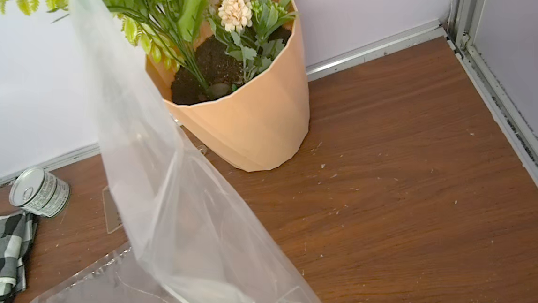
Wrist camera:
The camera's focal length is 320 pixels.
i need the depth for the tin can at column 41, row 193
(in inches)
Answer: 23.1 inches.
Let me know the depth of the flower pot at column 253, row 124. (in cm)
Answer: 39.5 centimetres.
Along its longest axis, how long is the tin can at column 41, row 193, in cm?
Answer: 10.5 centimetres.
